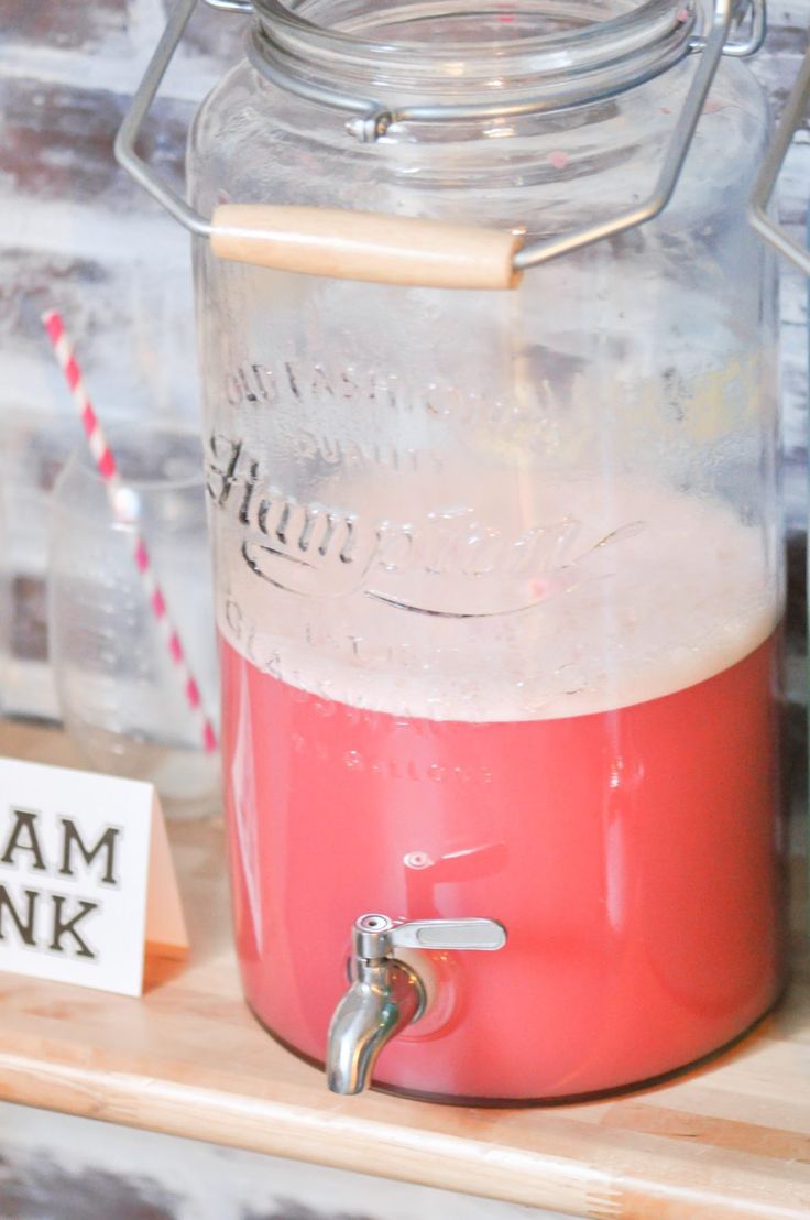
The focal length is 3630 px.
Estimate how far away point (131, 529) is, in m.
1.38
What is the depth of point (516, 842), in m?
1.19
